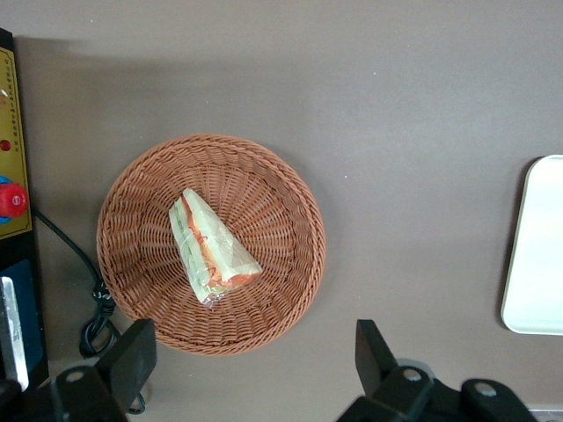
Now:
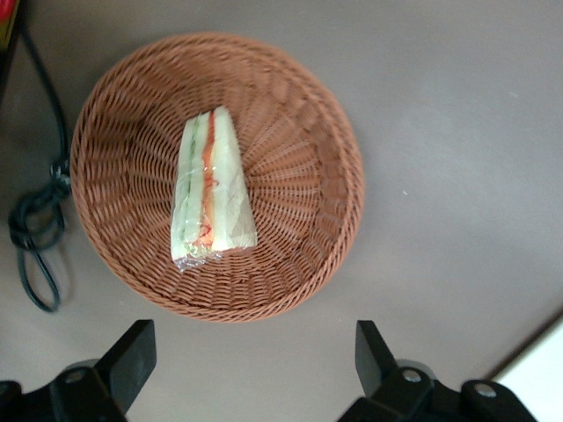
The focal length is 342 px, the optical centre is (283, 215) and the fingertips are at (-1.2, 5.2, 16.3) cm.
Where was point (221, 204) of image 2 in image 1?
[214, 249]
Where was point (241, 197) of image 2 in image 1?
[230, 241]
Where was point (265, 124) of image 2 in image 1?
[222, 184]
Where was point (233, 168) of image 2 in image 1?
[214, 223]
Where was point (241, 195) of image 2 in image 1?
[229, 239]
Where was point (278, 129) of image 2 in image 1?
[232, 182]
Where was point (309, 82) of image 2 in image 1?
[231, 141]
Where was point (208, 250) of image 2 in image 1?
[220, 284]
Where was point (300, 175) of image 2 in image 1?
[264, 205]
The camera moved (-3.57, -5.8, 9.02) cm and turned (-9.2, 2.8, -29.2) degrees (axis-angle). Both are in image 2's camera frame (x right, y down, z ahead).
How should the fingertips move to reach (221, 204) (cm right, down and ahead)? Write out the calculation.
In image 1: (214, 249)
Lens distortion: small
With the camera's turn undone = (214, 249) rotated by (9.2, -2.8, 29.2) degrees = (203, 153)
Shift in y = 153 − 204 = -51 px
Pixels from centre = 153 − 215 = -62 px
Depth = (focal length × move down − pixels from centre × move ahead) / shift = (342 × (-5.8) − (-62) × 9.02) / (-51) = (-1983.6 − (-559.24)) / (-51) = -1424.36 / (-51) = 27.9 cm
Right of the camera = (x − centre x) × depth / focal length = (221 − 283) × 27.9 / 342 = -5.1 cm
Down from the camera = (y − centre y) × depth / focal length = (204 − 215) × 27.9 / 342 = -0.9 cm
Offset = (right, down, depth) − fingertips = (-5.1, -0.9, 27.9) − (-1.2, 5.2, 16.3) = (-3.9, -6.1, 11.6) cm
Between the fingers? no
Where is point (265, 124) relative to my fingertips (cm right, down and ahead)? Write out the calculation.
In image 1: (222, 184)
Lens distortion: small
With the camera's turn undone = (222, 184) rotated by (9.2, -2.8, 29.2) degrees = (241, 98)
Shift in y = 98 − 124 = -26 px
Pixels from centre = 98 − 215 = -117 px
Depth = (focal length × move down − pixels from centre × move ahead) / shift = (342 × (-5.8) − (-117) × 9.02) / (-26) = (-1983.6 − (-1055.34)) / (-26) = -928.26 / (-26) = 35.7 cm
Right of the camera = (x − centre x) × depth / focal length = (265 − 283) × 35.7 / 342 = -1.9 cm
Down from the camera = (y − centre y) × depth / focal length = (124 − 215) × 35.7 / 342 = -9.5 cm
Offset = (right, down, depth) − fingertips = (-1.9, -9.5, 35.7) − (-1.2, 5.2, 16.3) = (-0.7, -14.7, 19.4) cm
Between the fingers? no
